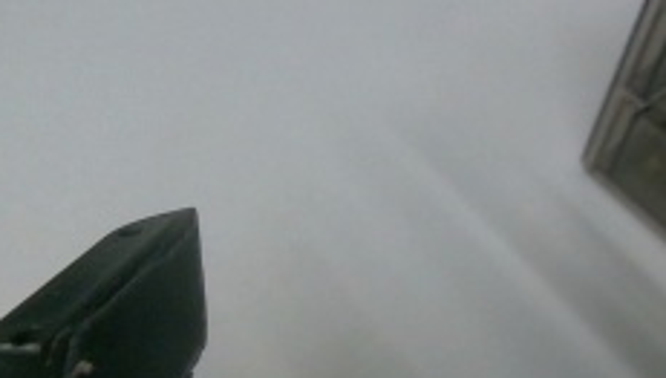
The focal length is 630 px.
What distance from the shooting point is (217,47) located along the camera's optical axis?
242mm

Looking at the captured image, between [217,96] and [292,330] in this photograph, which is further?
[217,96]

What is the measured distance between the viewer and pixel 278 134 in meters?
0.215

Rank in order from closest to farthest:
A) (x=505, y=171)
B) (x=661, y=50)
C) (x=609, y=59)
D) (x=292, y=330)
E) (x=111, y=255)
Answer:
(x=111, y=255), (x=661, y=50), (x=292, y=330), (x=505, y=171), (x=609, y=59)

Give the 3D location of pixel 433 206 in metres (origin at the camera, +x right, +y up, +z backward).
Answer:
(0.032, -0.005, -0.193)

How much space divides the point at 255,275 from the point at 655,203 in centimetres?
12.1

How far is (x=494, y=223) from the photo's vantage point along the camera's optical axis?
18.8cm

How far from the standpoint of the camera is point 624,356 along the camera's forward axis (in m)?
0.160

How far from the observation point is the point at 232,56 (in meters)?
0.239

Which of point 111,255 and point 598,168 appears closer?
point 111,255

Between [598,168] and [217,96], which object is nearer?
[598,168]

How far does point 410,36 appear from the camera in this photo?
0.786ft

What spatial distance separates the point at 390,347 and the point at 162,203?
0.085 m

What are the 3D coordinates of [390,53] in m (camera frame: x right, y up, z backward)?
(0.022, 0.050, -0.235)

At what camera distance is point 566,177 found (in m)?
0.196

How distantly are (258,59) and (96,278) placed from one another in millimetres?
173

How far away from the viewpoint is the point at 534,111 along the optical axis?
21.3 centimetres

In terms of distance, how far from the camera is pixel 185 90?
0.756ft

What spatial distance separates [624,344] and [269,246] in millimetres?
104

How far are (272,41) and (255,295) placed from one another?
4.18 inches

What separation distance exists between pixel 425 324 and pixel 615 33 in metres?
0.144

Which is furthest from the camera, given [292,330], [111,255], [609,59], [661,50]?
[609,59]

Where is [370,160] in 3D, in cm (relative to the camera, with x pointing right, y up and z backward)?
(1.3, 0.9, -20.6)
